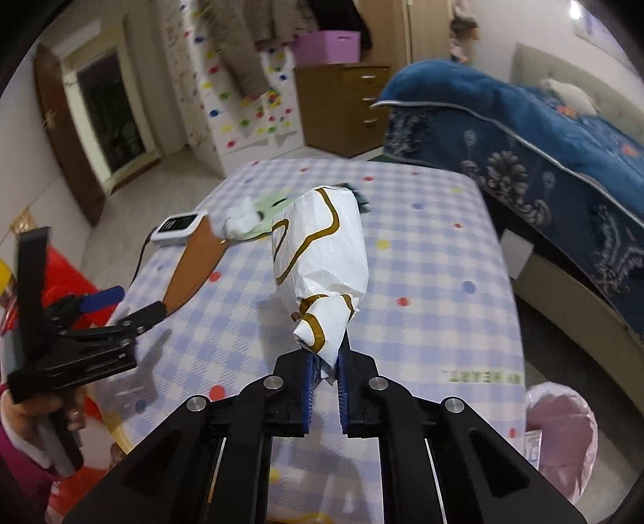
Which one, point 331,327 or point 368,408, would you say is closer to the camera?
point 368,408

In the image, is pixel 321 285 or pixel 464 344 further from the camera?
pixel 464 344

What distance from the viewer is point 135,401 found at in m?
0.157

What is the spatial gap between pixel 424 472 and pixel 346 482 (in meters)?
0.118

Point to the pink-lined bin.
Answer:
(564, 435)

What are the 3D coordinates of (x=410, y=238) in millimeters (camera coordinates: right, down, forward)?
(95, -39, 263)

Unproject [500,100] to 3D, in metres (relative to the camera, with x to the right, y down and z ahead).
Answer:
(0.316, -0.314, 0.278)

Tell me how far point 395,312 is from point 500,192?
41.7 cm

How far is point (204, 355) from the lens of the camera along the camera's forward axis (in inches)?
7.50

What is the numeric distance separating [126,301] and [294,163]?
0.363m

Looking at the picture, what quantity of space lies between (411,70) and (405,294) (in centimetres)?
47.1

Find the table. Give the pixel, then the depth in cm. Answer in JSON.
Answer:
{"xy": [443, 315], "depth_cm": 19.6}

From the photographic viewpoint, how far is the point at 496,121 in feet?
1.025

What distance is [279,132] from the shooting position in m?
1.430

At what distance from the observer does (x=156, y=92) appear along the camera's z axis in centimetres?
172.1

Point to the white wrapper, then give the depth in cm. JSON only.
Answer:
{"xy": [322, 250], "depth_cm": 12.4}

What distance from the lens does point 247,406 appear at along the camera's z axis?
6.5cm

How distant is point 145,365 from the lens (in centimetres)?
18.3

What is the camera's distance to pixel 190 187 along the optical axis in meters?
1.450

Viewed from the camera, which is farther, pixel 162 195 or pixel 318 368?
pixel 162 195
